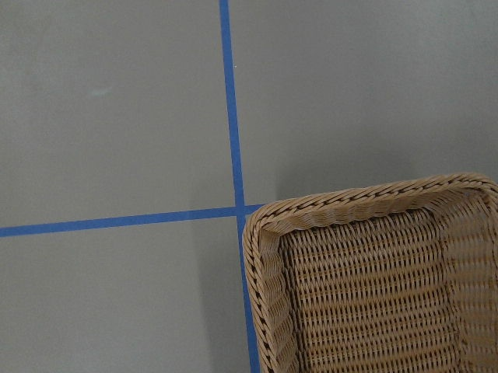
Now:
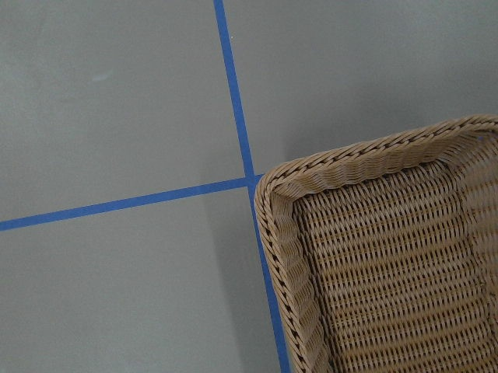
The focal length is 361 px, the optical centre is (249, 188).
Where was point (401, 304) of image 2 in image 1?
[377, 345]
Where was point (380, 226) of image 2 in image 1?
[363, 267]
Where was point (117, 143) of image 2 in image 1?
[109, 160]
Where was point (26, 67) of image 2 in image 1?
[23, 75]
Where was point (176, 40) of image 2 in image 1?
[178, 62]
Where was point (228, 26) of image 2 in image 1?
[232, 55]
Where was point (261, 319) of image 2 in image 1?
[239, 349]
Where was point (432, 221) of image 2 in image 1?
[413, 266]
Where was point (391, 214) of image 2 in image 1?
[375, 257]
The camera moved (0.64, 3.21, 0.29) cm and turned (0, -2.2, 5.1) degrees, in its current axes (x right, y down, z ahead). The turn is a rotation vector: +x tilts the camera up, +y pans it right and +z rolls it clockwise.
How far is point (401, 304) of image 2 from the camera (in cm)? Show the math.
Same point in image 1: (377, 345)
Lens distortion: small
Corrected for the turn = (377, 345) rotated by (0, 2.2, -5.1) degrees = (407, 335)
Disparity in y = 335 - 304 = 31 px
Pixels from centre = 335 - 188 = 147 px
Depth = (focal length * move down - pixels from centre * move ahead) / disparity = (361 * 3.21 - 147 * 0.29) / 31 = (1158.81 - 42.63) / 31 = 1116.18 / 31 = 36.0 cm
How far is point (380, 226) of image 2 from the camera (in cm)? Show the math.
Same point in image 1: (363, 267)
Lens distortion: small
Corrected for the turn = (363, 267) rotated by (0, 2.2, -5.1) degrees = (385, 257)
Disparity in y = 257 - 226 = 31 px
Pixels from centre = 257 - 188 = 69 px
Depth = (focal length * move down - pixels from centre * move ahead) / disparity = (361 * 3.21 - 69 * 0.29) / 31 = (1158.81 - 20.01) / 31 = 1138.8 / 31 = 36.7 cm
